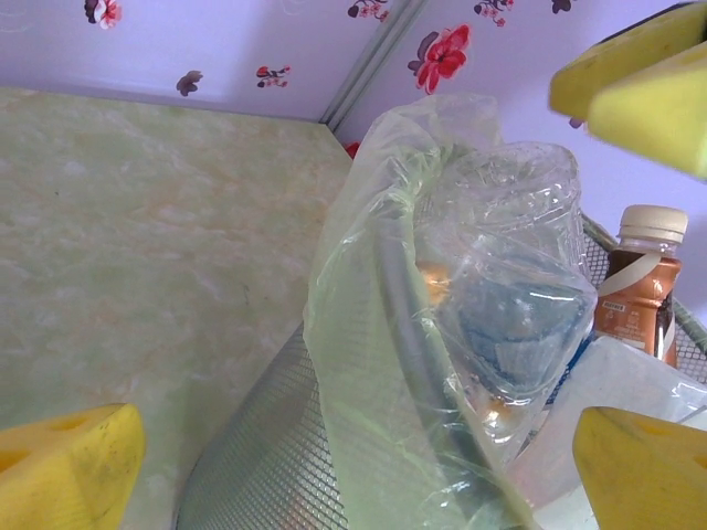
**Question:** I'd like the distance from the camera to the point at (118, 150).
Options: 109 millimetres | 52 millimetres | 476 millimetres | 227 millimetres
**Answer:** 476 millimetres

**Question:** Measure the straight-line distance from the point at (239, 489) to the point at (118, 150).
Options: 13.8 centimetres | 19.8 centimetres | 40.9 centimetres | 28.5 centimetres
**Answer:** 40.9 centimetres

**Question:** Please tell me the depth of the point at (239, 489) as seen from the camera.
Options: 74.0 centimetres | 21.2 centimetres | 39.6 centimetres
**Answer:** 21.2 centimetres

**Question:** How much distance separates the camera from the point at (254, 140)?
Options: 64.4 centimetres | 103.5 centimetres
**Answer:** 64.4 centimetres

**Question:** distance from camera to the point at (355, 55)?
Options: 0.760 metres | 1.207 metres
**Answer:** 0.760 metres

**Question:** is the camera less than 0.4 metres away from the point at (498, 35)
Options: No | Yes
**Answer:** No

